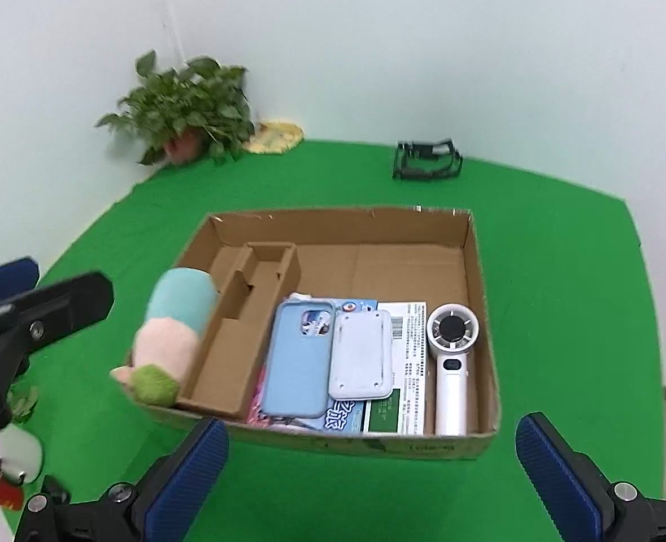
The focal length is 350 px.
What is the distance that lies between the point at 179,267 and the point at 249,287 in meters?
0.124

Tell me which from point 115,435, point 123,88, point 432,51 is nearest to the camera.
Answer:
point 115,435

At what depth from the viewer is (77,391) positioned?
1.563 feet

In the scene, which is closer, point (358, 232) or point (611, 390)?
point (611, 390)

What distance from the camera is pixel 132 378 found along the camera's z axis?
37.3 cm

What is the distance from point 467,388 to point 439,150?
2.031 feet

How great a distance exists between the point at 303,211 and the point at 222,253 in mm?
178

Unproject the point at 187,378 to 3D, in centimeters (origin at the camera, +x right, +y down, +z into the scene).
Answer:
(-18.6, 12.9, 39.6)

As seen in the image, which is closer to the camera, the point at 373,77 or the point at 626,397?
the point at 626,397

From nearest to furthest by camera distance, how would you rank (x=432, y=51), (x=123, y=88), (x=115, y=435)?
(x=115, y=435) < (x=432, y=51) < (x=123, y=88)

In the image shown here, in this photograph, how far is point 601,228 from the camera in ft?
1.791

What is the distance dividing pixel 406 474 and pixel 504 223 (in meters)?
0.472

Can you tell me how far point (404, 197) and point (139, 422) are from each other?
62.1cm

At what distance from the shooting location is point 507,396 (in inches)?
14.03

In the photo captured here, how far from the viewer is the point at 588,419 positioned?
305 millimetres

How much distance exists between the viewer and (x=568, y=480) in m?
0.061

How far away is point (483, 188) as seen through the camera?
676mm

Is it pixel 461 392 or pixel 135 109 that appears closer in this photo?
pixel 461 392

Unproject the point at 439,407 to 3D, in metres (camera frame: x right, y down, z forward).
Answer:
(0.113, 0.144, 0.339)

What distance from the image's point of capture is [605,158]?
581mm

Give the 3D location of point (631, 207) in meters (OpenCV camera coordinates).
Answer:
(0.710, -0.187, 0.603)

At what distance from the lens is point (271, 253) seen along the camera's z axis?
1.831 ft

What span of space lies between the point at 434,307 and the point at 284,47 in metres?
0.821
